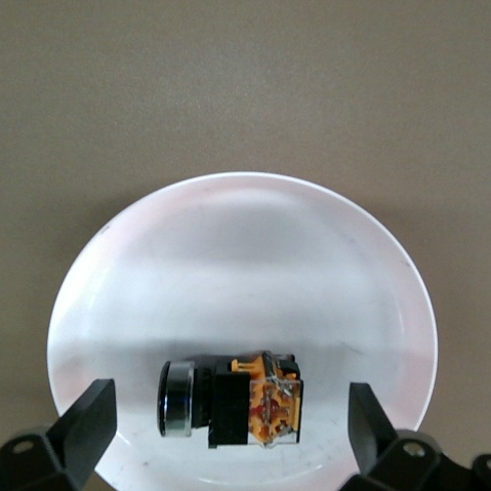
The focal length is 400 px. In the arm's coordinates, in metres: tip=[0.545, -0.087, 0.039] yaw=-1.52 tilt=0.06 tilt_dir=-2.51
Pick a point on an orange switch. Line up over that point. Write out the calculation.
Orange switch: pixel (235, 399)
Spot straight below the gripper: (236, 360)
Error right in the image ≈ -0.001 m
Error up in the image ≈ -0.014 m
Image right, in the arm's axes = (cos(yaw), sin(yaw)) = (cos(-1.52), sin(-1.52)) = (0.051, -0.999)
Image up, in the arm's axes = (-sin(yaw), cos(yaw)) = (0.999, 0.051)
Move = error right × image right + error up × image up = -0.001 × (0.051, -0.999) + (-0.014) × (0.999, 0.051) = (-0.014, 0.000) m
Goal = tip + move = (0.545, -0.087) + (-0.014, 0.000) = (0.531, -0.087) m
Distance to move = √((-0.014)² + 0.000²) = 0.014 m
Lined up to begin with (within 0.02 m)? 0.014 < 0.02, so yes
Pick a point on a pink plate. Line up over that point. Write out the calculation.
Pink plate: pixel (239, 261)
Spot straight below the gripper: (236, 360)
Error right in the image ≈ 0.002 m
Error up in the image ≈ 0.046 m
Image right, in the arm's axes = (cos(yaw), sin(yaw)) = (cos(-1.52), sin(-1.52)) = (0.051, -0.999)
Image up, in the arm's axes = (-sin(yaw), cos(yaw)) = (0.999, 0.051)
Move = error right × image right + error up × image up = 0.002 × (0.051, -0.999) + 0.046 × (0.999, 0.051) = (0.046, 0.000) m
Goal = tip + move = (0.545, -0.087) + (0.046, 0.000) = (0.591, -0.087) m
Distance to move = √(0.046² + 0.000²) = 0.046 m
Lined up to begin with (within 0.02 m)? 0.046 ≥ 0.02, so no
